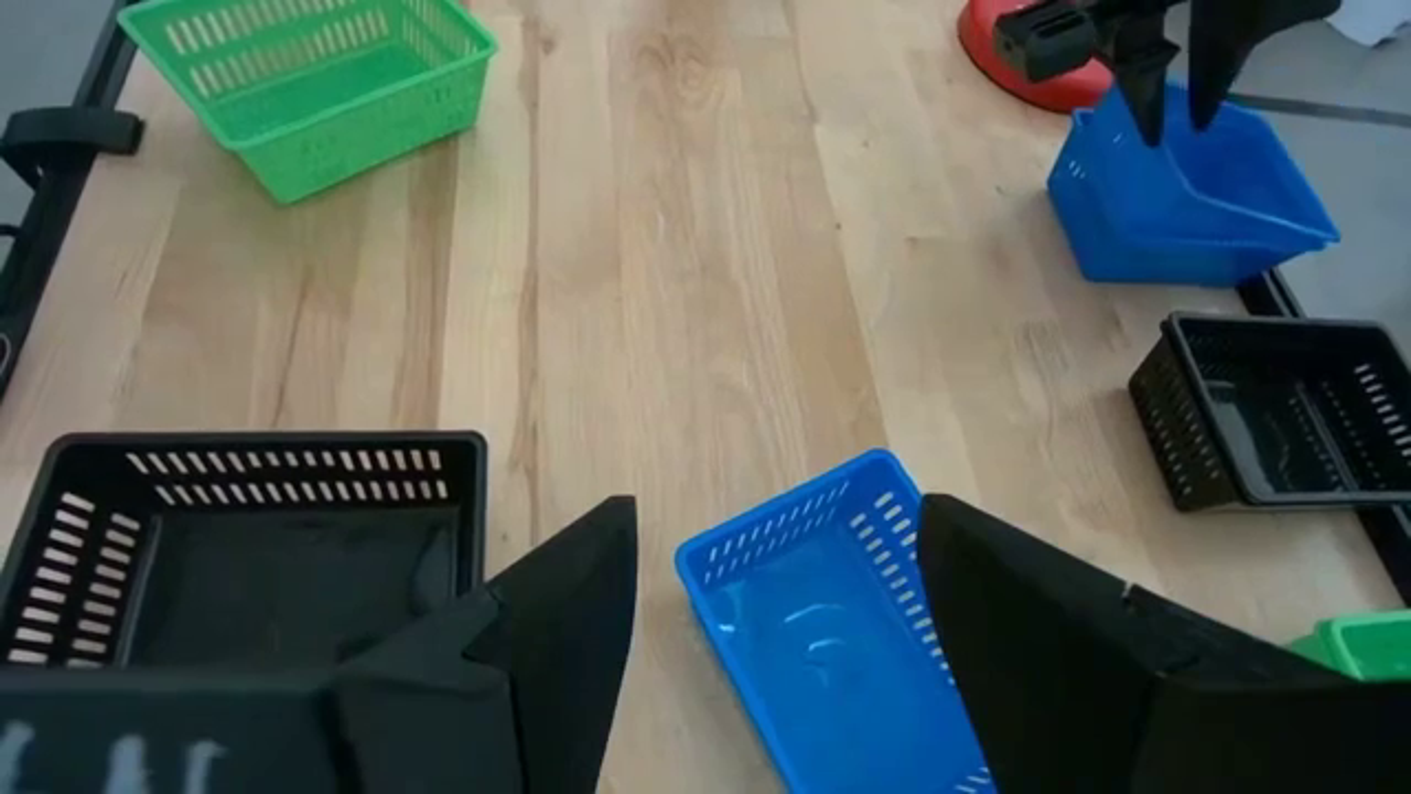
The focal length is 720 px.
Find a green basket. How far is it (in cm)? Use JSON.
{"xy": [325, 84], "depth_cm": 43.1}
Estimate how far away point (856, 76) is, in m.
0.532
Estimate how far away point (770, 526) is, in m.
0.312
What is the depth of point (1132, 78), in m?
0.373
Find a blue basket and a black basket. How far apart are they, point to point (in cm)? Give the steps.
Blue basket: pixel (1193, 210), depth ≈ 41.3 cm
Black basket: pixel (232, 548), depth ≈ 30.2 cm
Gap in the image plane ≈ 51.7 cm
Depth gap = 41.3 − 30.2 = 11.1 cm
Straight-line distance = √(gap in the image plane² + depth gap²) = √(51.7² + 11.1²) = 52.9 cm
